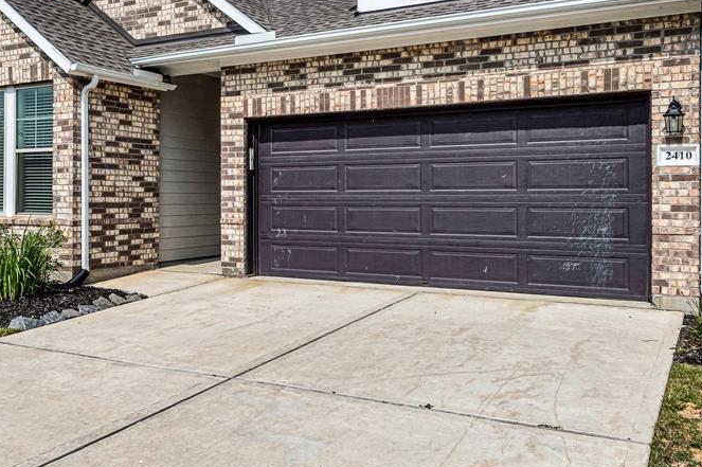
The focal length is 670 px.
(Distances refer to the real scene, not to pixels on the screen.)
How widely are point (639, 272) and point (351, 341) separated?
12.5ft

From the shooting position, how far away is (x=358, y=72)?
911cm

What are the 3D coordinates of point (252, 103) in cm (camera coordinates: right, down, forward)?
(-148, -195, 978)

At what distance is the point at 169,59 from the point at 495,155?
5.15 m

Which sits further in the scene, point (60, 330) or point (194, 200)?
point (194, 200)

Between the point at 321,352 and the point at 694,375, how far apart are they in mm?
2900

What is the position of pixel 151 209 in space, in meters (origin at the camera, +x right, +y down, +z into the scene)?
(-3.35, -0.41, 10.97)

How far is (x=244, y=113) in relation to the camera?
985cm

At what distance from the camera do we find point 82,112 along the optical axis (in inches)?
375

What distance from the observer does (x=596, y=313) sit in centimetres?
742

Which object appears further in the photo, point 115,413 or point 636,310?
point 636,310

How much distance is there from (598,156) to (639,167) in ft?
1.48

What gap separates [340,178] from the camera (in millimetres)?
9511

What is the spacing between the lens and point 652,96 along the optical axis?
25.2 feet

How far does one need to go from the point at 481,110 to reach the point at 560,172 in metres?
1.26

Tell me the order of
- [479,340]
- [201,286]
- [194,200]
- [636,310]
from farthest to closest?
1. [194,200]
2. [201,286]
3. [636,310]
4. [479,340]

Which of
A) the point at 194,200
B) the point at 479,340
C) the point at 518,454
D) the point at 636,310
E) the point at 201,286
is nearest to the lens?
the point at 518,454

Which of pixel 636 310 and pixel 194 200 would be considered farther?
pixel 194 200

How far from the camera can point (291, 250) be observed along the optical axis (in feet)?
32.4

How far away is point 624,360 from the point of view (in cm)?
563

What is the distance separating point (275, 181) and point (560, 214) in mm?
4053

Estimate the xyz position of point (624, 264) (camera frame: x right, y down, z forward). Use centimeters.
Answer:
(317, 35, 806)

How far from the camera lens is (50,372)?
5.27 metres
